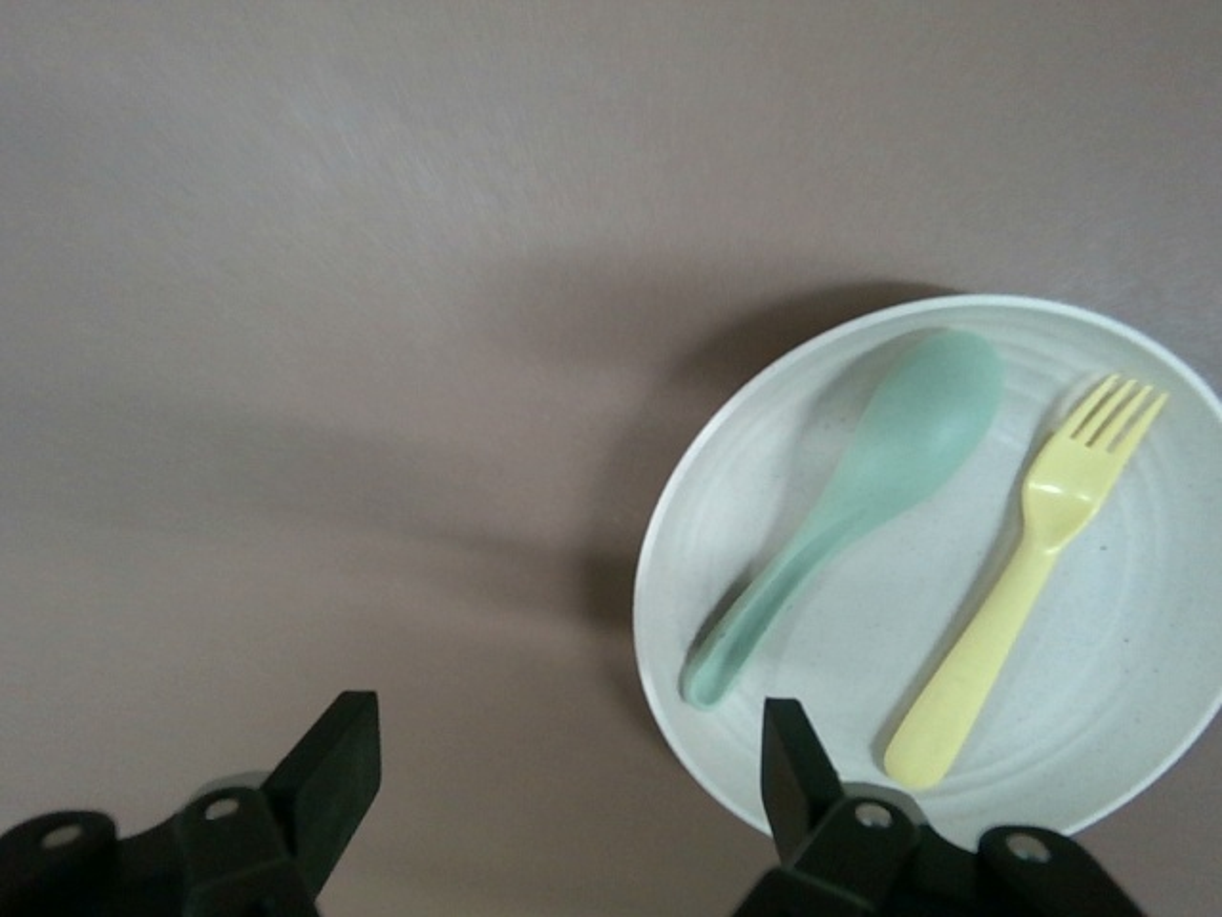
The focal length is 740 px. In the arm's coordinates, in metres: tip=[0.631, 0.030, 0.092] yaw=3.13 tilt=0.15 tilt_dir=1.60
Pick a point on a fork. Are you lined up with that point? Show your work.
Fork: at (1079, 463)
Going straight down, the gripper lands at: (582, 607)
Offset right in the picture ~ 0.149 m
Offset up in the picture ~ 0.047 m
Picture right, in the arm's axes = (cos(yaw), sin(yaw)) = (cos(3.13), sin(3.13)) = (-1.000, 0.012)
Picture up, in the arm's axes = (-sin(yaw), cos(yaw)) = (-0.012, -1.000)
Move = offset right * picture right + offset up * picture up = 0.149 * (-1.000, 0.012) + 0.047 * (-0.012, -1.000) = (-0.150, -0.045) m
Goal = tip + move = (0.631, 0.030) + (-0.150, -0.045) = (0.481, -0.015) m
Distance to move = sqrt((-0.150)**2 + (-0.045)**2) = 0.157 m
Lined up (within 0.02 m)? 0.157 >= 0.02, so no
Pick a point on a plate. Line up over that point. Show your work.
Plate: at (1110, 686)
Going straight down, the gripper lands at: (582, 607)
Offset right in the picture ~ 0.171 m
Offset up in the picture ~ -0.030 m
Picture right, in the arm's axes = (cos(yaw), sin(yaw)) = (cos(3.13), sin(3.13)) = (-1.000, 0.012)
Picture up, in the arm's axes = (-sin(yaw), cos(yaw)) = (-0.012, -1.000)
Move = offset right * picture right + offset up * picture up = 0.171 * (-1.000, 0.012) + (-0.030) * (-0.012, -1.000) = (-0.171, 0.032) m
Goal = tip + move = (0.631, 0.030) + (-0.171, 0.032) = (0.460, 0.062) m
Distance to move = sqrt((-0.171)**2 + 0.032**2) = 0.174 m
Lined up before the move (within 0.02 m)? 0.174 >= 0.02, so no
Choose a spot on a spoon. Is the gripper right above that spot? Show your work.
Spoon: at (930, 409)
Going straight down, the gripper lands at: (582, 607)
Offset right in the picture ~ 0.100 m
Offset up in the picture ~ 0.064 m
Picture right, in the arm's axes = (cos(yaw), sin(yaw)) = (cos(3.13), sin(3.13)) = (-1.000, 0.012)
Picture up, in the arm's axes = (-sin(yaw), cos(yaw)) = (-0.012, -1.000)
Move = offset right * picture right + offset up * picture up = 0.100 * (-1.000, 0.012) + 0.064 * (-0.012, -1.000) = (-0.101, -0.063) m
Goal = tip + move = (0.631, 0.030) + (-0.101, -0.063) = (0.530, -0.033) m
Distance to move = sqrt((-0.101)**2 + (-0.063)**2) = 0.119 m
Lined up (within 0.02 m)? 0.119 >= 0.02, so no
